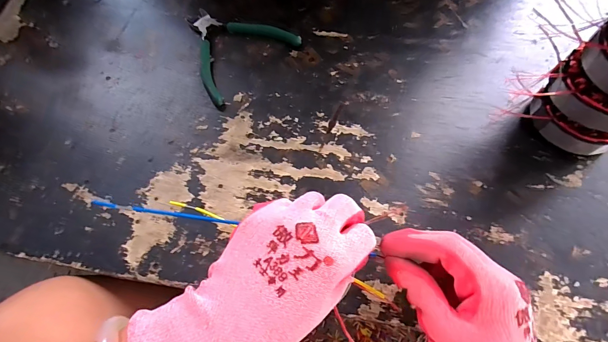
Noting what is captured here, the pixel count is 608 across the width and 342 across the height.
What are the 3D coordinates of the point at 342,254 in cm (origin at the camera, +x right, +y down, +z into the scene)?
(2.3, 4.9, 19.5)

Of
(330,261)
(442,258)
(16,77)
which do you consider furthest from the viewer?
(16,77)

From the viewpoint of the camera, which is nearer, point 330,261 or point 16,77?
point 330,261

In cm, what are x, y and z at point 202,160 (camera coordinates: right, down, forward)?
(-11.1, -1.2, 35.8)

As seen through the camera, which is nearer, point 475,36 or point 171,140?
point 171,140

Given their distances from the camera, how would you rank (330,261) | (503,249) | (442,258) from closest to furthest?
1. (330,261)
2. (442,258)
3. (503,249)

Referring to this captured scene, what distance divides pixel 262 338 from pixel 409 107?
0.298 meters

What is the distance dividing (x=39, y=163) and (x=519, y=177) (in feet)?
1.677

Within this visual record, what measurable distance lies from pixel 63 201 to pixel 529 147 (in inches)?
19.45

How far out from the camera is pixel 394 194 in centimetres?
33.6

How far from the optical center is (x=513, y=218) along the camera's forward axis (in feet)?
1.061

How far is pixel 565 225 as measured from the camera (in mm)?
318

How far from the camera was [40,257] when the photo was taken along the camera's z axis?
0.317 meters

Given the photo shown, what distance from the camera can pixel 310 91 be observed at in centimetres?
39.1

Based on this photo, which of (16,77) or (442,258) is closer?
(442,258)

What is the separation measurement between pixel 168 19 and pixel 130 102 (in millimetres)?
137

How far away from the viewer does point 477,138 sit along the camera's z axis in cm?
36.1

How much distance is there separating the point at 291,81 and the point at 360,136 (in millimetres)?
111

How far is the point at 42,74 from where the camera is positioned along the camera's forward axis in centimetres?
41.1

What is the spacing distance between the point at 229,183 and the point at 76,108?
21.4cm

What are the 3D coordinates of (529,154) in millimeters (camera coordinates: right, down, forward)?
(239, -17, 348)

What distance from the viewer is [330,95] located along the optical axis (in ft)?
1.274

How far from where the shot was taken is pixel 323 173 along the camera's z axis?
0.348 metres
